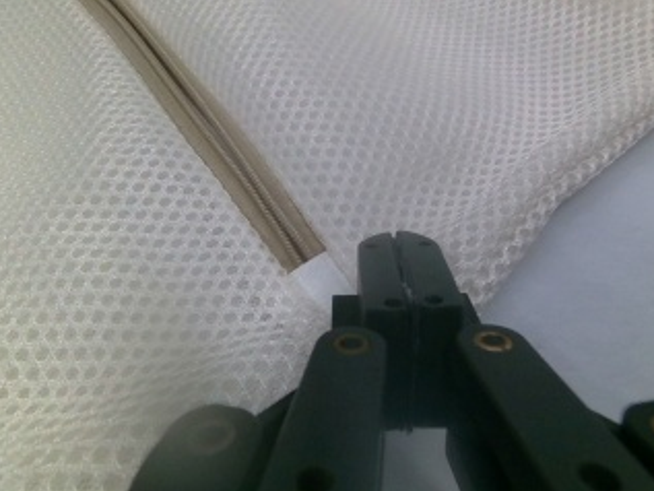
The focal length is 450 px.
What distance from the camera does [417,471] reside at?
8.6 cm

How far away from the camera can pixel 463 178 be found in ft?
0.371

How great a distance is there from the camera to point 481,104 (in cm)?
13.6

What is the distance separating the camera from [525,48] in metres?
0.156

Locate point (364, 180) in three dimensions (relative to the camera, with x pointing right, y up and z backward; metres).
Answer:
(0.009, 0.016, -0.112)

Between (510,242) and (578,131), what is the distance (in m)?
0.050

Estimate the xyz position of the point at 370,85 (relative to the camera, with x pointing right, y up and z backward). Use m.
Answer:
(0.014, 0.050, -0.139)

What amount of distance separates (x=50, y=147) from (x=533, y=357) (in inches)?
4.95

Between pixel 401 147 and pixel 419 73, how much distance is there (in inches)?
1.66

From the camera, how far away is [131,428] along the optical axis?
7.6cm

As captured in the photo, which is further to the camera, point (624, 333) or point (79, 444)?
point (624, 333)

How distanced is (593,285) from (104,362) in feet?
0.380

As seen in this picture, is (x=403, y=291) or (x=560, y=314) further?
(x=560, y=314)

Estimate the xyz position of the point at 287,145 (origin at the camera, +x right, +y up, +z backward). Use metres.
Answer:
(-0.010, 0.027, -0.120)

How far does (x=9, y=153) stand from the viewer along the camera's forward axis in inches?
4.88

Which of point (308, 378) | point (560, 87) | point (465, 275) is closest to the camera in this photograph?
point (308, 378)

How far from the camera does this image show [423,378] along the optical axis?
0.076 m

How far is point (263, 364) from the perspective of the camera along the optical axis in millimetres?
84

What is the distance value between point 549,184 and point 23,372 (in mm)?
118

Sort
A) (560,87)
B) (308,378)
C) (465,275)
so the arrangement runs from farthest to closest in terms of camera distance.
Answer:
(560,87) → (465,275) → (308,378)

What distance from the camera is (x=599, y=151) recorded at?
0.116 m

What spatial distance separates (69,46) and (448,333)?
156mm

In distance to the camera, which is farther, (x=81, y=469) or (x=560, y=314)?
(x=560, y=314)
